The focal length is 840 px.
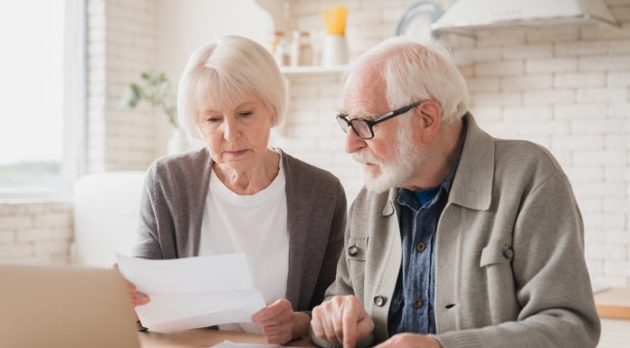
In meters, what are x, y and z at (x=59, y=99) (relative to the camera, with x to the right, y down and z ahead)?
(-1.50, -0.44, 4.93)

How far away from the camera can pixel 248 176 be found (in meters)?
2.26

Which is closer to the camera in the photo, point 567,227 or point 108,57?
point 567,227

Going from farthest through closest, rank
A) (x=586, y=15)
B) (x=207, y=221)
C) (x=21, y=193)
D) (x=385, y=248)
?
1. (x=21, y=193)
2. (x=586, y=15)
3. (x=207, y=221)
4. (x=385, y=248)

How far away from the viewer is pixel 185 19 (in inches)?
205

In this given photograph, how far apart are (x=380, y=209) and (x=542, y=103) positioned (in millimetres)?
2610

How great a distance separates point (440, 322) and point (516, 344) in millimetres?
252

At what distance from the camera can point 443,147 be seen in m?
1.80

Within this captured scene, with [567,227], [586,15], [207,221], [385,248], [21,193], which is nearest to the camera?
[567,227]

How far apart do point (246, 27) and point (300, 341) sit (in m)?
3.38

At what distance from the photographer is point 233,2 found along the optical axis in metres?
5.04

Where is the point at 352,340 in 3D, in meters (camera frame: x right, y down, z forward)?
(0.07, 0.32, 1.63)

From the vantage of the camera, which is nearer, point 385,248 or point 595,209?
point 385,248

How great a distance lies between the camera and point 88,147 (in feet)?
16.5

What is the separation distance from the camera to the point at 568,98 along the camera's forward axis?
420 cm

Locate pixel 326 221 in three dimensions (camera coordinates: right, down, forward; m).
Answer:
(0.03, 0.13, 2.21)

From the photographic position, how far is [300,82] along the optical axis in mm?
4875

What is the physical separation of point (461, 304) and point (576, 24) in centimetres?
268

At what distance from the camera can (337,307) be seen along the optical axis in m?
1.64

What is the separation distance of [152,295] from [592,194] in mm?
2968

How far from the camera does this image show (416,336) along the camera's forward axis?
1426 millimetres

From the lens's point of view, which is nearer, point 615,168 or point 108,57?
point 615,168

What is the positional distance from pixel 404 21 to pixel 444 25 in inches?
17.9
